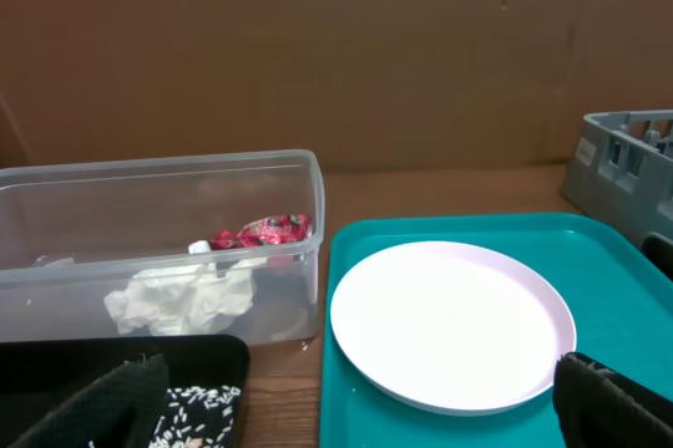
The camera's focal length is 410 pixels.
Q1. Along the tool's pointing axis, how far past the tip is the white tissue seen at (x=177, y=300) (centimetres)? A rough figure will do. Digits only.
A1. 16

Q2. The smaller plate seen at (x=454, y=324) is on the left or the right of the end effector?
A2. right

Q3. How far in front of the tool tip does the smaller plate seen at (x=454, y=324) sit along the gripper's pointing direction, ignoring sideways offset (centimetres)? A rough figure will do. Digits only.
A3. 19

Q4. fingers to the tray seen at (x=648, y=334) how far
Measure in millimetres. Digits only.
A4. 328

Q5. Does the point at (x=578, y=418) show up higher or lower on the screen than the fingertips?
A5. lower

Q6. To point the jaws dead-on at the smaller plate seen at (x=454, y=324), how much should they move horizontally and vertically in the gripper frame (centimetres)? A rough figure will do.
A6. right 8, then down 15

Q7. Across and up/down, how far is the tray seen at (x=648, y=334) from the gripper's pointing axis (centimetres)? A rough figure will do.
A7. right 23, then down 15

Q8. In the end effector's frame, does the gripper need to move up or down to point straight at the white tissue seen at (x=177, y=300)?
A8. down

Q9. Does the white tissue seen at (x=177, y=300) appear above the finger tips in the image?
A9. yes

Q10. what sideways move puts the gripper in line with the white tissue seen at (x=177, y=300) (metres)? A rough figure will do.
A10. left 0.13

